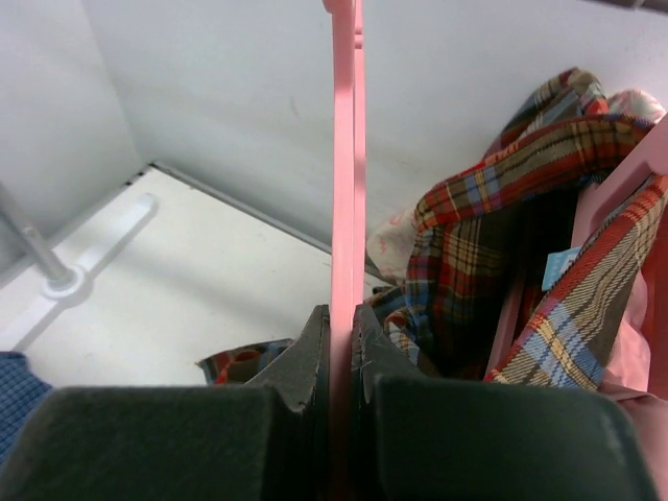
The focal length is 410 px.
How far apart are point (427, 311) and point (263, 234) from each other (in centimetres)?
42.1

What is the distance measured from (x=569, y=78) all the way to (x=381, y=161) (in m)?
0.253

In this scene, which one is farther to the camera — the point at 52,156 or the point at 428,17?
the point at 52,156

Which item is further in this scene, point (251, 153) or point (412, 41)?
point (251, 153)

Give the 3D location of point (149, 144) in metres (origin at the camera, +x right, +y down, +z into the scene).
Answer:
(-0.365, -0.210, 0.787)

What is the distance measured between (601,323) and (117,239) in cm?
64.1

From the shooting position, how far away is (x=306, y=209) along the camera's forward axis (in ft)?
2.281

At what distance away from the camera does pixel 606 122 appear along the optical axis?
0.186 m

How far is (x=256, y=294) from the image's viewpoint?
60.5 centimetres

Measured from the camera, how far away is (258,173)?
0.692 metres

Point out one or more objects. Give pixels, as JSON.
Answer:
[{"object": "hanger", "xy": [343, 156]}]

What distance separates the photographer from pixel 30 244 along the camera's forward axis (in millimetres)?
477

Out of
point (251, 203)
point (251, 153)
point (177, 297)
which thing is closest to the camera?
point (177, 297)

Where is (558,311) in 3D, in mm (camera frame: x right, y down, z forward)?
(75, 20, 139)

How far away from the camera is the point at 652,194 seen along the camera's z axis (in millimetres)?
153

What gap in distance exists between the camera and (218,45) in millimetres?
546

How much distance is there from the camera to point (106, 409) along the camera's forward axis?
3.3 cm

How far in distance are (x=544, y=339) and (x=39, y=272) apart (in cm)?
68.0
